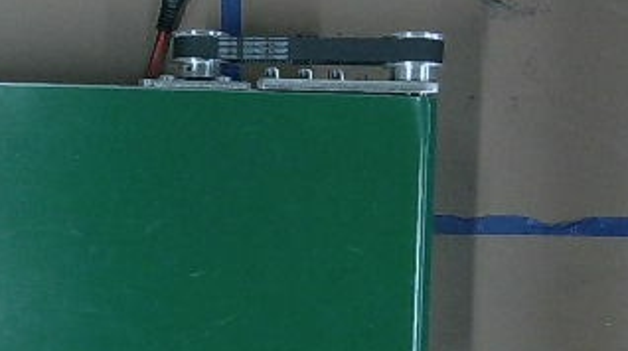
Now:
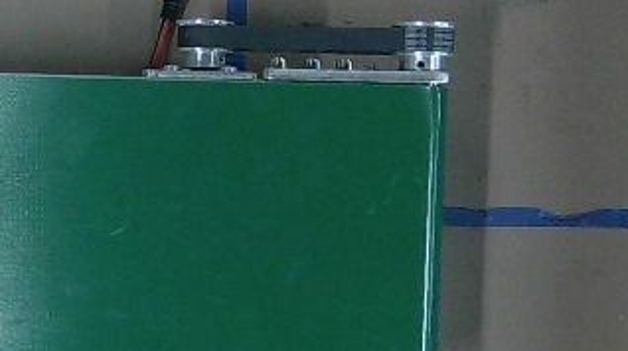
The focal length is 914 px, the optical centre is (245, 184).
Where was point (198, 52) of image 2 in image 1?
[193, 62]
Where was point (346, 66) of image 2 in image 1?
[338, 76]
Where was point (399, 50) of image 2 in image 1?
[389, 61]
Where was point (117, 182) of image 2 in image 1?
[113, 189]
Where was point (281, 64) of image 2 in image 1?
[274, 74]
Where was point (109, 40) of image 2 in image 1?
[106, 51]
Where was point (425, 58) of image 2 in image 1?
[415, 68]
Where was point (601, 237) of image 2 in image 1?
[588, 245]
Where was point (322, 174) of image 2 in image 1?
[314, 182]
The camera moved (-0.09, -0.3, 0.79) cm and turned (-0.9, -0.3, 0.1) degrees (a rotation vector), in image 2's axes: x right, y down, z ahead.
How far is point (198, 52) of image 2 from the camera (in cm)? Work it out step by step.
In image 1: (193, 62)
Lens distortion: small
With the camera's turn undone = (193, 62) rotated by (0.9, 0.3, -0.1) degrees = (197, 47)
Shift in y = 47 - 52 = -5 px, too small to triangulate
Depth ≈ 41.2 cm
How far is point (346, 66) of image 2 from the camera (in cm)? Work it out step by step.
In image 1: (338, 76)
Lens distortion: small
With the camera's turn undone = (338, 76) rotated by (0.9, 0.3, -0.1) degrees = (343, 61)
Shift in y = 61 - 66 = -5 px, too small to triangulate
Depth ≈ 39.5 cm
